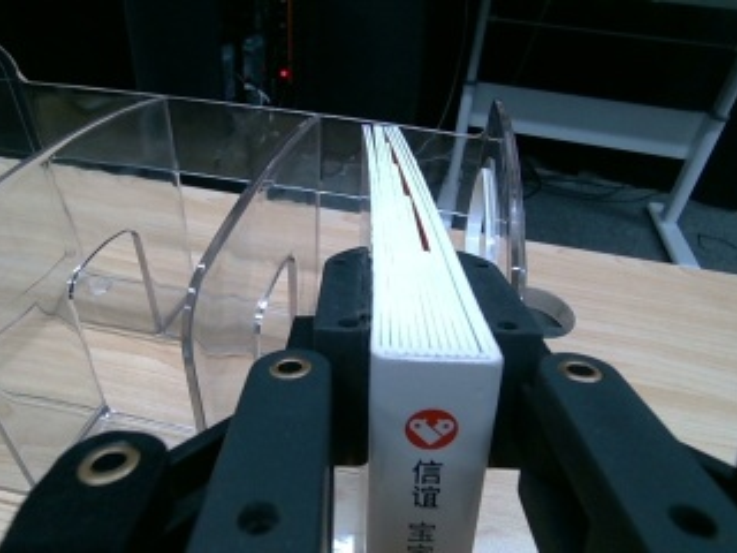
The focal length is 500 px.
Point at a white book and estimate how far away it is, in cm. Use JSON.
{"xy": [436, 355], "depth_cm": 7.0}
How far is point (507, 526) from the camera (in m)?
0.210
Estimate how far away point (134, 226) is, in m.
0.237
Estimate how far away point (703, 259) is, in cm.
159.8
